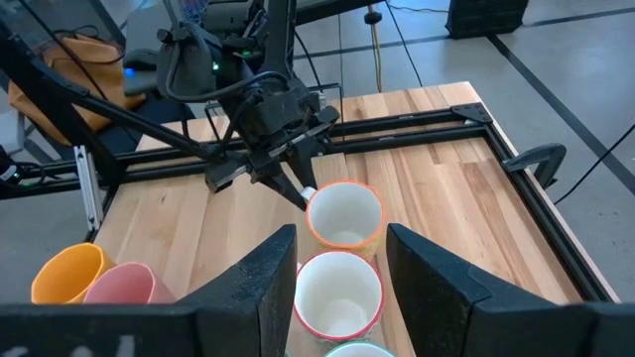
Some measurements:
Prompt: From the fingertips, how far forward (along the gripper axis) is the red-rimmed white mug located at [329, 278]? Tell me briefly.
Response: Around 0.182 meters to go.

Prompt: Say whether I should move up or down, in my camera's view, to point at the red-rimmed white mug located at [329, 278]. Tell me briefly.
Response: Should be down.

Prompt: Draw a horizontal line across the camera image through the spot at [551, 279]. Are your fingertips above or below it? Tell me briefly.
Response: The fingertips appear above the spot at [551, 279] in the camera image.

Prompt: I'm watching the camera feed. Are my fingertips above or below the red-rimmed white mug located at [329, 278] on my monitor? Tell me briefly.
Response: In the photo, the fingertips are above the red-rimmed white mug located at [329, 278].

